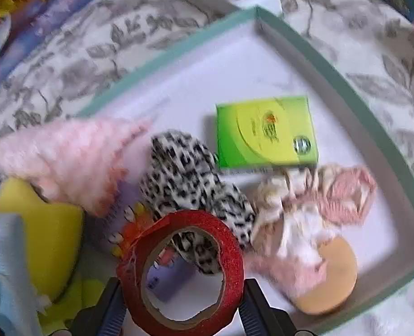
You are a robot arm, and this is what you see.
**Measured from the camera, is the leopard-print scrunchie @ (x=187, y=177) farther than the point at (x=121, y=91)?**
No.

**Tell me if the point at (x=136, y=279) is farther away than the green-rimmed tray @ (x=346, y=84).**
No.

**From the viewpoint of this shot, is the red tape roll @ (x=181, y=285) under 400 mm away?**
Yes.

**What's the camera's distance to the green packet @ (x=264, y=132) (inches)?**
6.8 in from the camera.

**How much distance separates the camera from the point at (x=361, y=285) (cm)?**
14.4 cm or so.

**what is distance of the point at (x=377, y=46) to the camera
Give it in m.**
The point at (x=377, y=46) sits about 0.199 m away.

